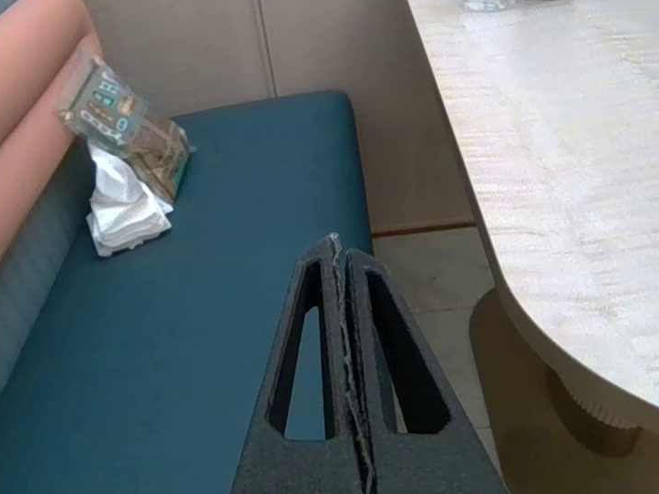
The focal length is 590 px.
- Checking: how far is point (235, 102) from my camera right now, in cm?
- Roughly 159.9cm.
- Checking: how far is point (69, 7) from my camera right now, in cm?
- Roughly 118.2cm.
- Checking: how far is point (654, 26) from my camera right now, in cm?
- Roughly 70.5cm.
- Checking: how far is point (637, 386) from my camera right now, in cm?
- Roughly 31.9cm.
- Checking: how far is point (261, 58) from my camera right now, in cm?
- Roughly 153.4cm.
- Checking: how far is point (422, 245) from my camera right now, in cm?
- Roughly 175.2cm.
